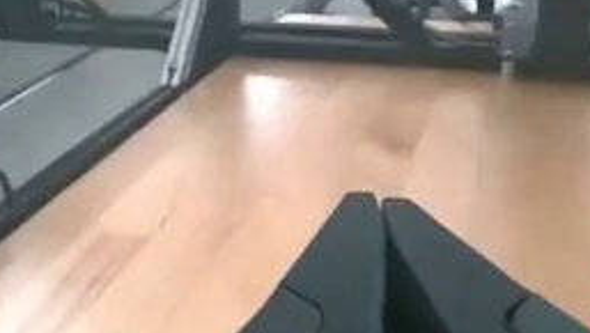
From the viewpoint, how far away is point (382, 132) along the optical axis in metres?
0.61

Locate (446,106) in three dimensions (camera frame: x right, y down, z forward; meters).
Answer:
(0.136, -0.054, 0.658)

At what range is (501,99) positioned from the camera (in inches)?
26.46

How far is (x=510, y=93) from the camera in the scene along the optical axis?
0.69 m

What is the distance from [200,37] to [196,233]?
1.174ft

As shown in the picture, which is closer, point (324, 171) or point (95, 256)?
point (95, 256)

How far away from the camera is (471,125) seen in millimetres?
617

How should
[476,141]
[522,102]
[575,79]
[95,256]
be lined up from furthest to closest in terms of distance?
1. [575,79]
2. [522,102]
3. [476,141]
4. [95,256]

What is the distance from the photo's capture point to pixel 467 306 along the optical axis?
7.4cm

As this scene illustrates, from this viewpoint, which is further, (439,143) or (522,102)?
(522,102)

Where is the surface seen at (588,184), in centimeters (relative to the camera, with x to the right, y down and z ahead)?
(20.6, 1.2, 51.4)

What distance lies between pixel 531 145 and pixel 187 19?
1.209 feet

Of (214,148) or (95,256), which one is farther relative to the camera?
(214,148)

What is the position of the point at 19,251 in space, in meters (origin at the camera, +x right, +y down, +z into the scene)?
(-0.166, 0.050, 0.460)

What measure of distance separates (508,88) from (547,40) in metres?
0.07

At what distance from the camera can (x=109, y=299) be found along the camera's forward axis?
409mm

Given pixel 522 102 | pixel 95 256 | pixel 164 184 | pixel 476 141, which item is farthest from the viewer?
pixel 522 102

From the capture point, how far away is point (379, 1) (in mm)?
749

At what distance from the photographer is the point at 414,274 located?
83mm

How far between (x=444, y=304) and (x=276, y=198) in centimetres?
43.8

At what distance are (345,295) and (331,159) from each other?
1.607 ft

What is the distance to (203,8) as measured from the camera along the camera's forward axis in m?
0.77

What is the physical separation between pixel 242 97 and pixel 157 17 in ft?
0.78
